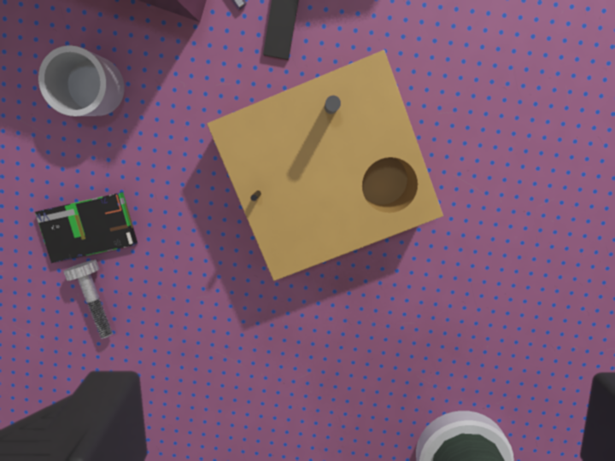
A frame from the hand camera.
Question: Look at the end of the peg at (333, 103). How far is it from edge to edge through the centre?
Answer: Approximately 1 cm.

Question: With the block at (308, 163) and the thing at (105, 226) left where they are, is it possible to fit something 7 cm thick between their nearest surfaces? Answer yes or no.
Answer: Yes.

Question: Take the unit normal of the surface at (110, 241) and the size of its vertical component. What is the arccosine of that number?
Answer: Approximately 0 degrees.

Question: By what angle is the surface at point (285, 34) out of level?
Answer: Approximately 0 degrees.

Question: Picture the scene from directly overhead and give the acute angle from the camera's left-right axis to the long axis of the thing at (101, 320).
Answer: Approximately 74 degrees.

